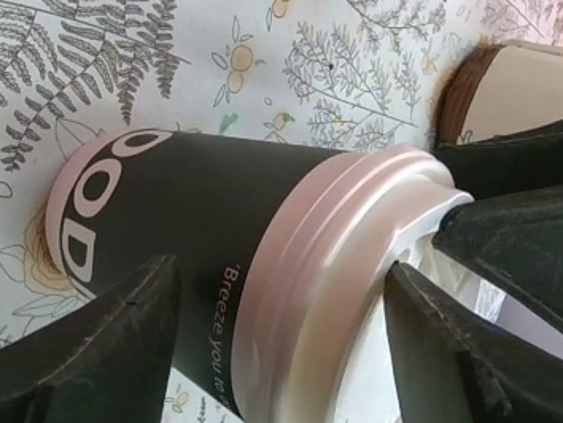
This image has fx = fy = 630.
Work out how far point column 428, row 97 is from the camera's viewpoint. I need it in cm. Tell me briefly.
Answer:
40.5 cm from the camera.
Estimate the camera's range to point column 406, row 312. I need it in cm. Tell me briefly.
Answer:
Its depth is about 11.8 cm.
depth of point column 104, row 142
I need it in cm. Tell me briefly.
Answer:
Somewhere near 20.6 cm.
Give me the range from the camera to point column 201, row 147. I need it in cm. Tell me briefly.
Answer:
About 18.4 cm from the camera.
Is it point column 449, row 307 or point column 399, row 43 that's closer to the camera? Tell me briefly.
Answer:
Point column 449, row 307, by the look of it.
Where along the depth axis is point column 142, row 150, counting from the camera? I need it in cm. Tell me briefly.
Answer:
Close to 18.9 cm.
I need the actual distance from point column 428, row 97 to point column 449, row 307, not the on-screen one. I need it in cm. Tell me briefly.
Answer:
Estimated: 31.8 cm.
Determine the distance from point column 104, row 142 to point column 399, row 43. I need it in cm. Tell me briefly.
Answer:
Roughly 20.7 cm.
